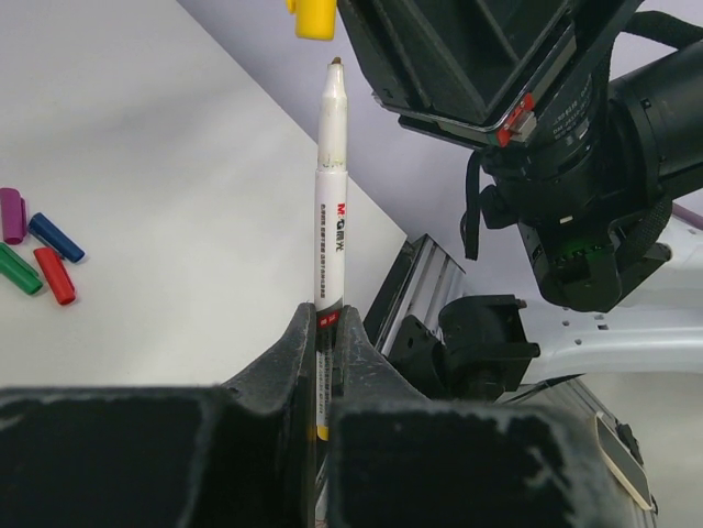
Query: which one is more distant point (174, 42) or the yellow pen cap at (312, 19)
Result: point (174, 42)
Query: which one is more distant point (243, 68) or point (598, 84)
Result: point (243, 68)
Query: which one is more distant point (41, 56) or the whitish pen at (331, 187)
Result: point (41, 56)
